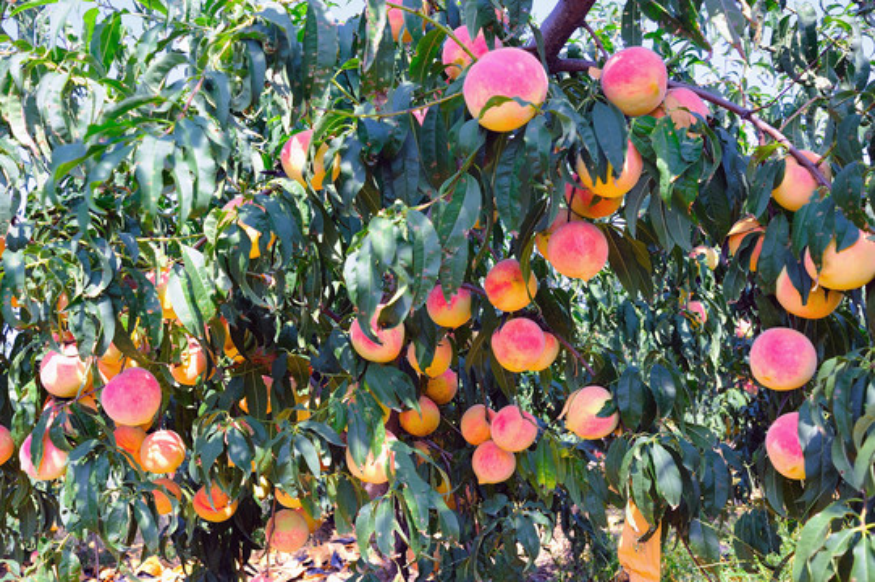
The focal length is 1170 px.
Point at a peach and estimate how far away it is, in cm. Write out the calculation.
Position in the image: (505, 84)
Opposite edges: (474, 117), (536, 59)
Size in pixels = sqrt((536 - 474)^2 + (117 - 59)^2) = 85 px
Real size ≈ 7.8 cm
Depth = focal length * real size / size in pixels = 1170 * 7.8 / 85 = 107.4 cm
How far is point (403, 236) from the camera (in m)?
1.062
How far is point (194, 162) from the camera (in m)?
1.038
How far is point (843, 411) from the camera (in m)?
1.027
